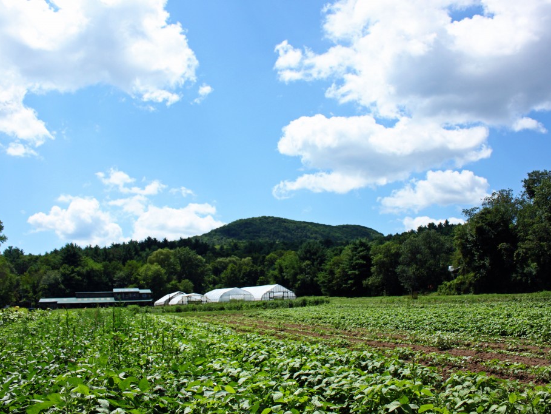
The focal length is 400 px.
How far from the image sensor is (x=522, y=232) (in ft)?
141

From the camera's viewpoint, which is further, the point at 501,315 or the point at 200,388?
the point at 501,315

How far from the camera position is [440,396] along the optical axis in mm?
4363

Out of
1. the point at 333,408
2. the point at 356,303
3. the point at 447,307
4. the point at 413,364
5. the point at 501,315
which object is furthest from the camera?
the point at 356,303

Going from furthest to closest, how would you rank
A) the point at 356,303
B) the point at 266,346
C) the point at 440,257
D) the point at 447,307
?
the point at 440,257
the point at 356,303
the point at 447,307
the point at 266,346

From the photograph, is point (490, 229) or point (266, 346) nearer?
point (266, 346)

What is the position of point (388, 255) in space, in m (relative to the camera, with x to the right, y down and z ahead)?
(19.57, 8.38, 68.14)

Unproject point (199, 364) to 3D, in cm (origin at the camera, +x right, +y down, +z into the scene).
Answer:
(-106, 221, 558)

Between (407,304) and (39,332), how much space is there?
30.2 metres

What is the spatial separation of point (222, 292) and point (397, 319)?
46800 millimetres

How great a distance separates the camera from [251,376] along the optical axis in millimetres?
4711

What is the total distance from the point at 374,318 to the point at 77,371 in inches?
786

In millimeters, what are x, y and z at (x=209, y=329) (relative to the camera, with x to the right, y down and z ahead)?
(-2168, 4046, 13090)

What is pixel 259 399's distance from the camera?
12.5 ft

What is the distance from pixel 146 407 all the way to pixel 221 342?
498 centimetres

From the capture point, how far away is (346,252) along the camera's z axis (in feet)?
248

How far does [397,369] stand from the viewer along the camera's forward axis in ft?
18.9

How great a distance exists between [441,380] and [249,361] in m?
2.97

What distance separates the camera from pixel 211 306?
47834mm

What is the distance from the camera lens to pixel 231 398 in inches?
142

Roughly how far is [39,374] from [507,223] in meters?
52.0

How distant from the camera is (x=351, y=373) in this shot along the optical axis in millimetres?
5042

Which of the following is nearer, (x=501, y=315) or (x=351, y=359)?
(x=351, y=359)
